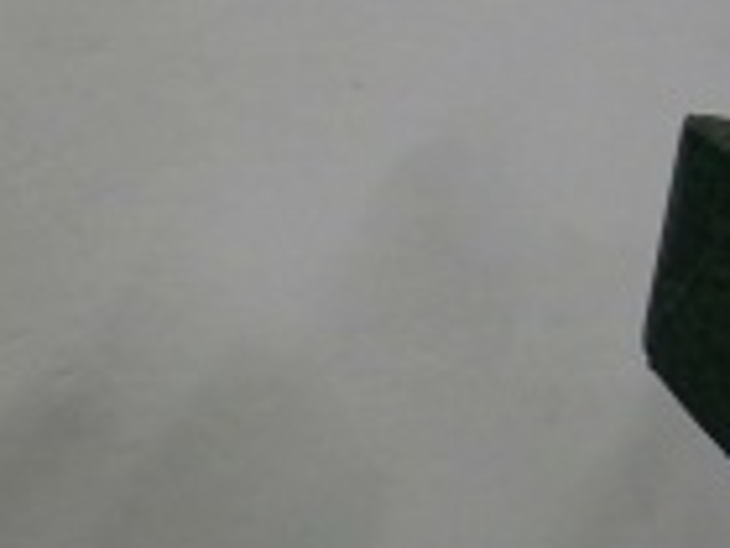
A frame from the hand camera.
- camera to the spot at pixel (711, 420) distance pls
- 10.3cm, roughly.
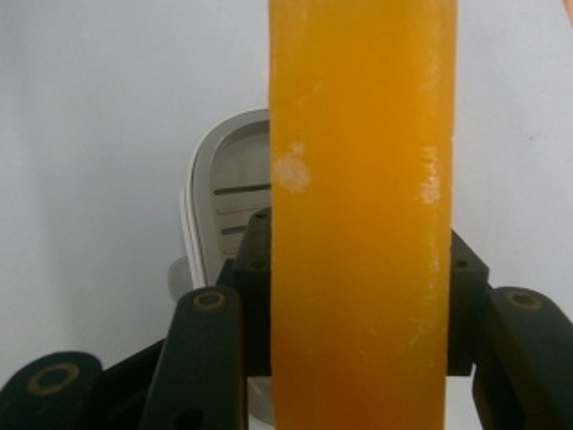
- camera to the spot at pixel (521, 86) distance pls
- 22.0cm, roughly.
